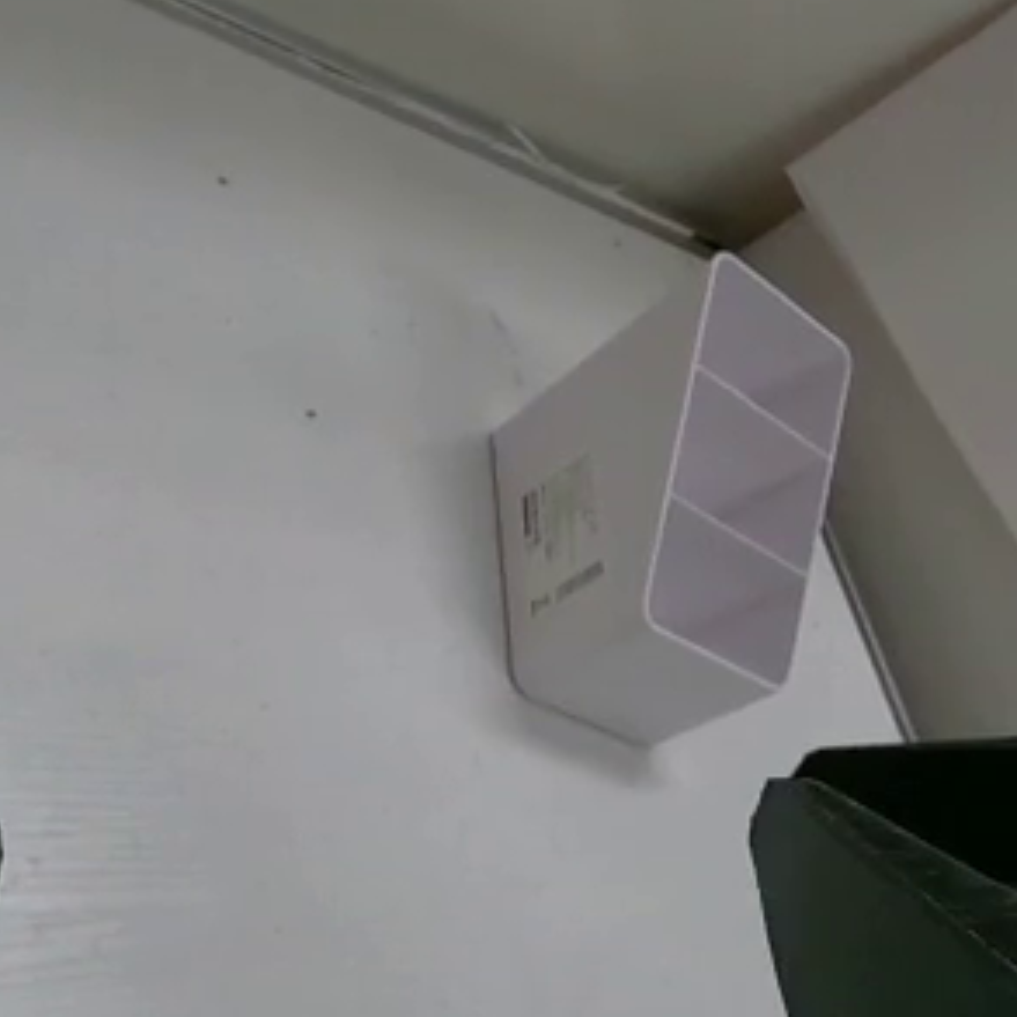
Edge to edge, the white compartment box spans 14.3 centimetres.
